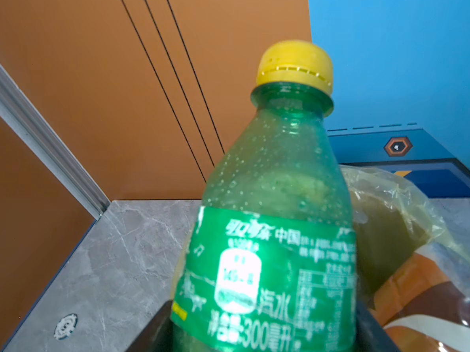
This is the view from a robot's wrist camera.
[request] How far must the end effector travel sideways and vertically to aim directly at the green bottle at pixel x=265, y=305?
[reply] 0.2 cm to the right, 2.9 cm up
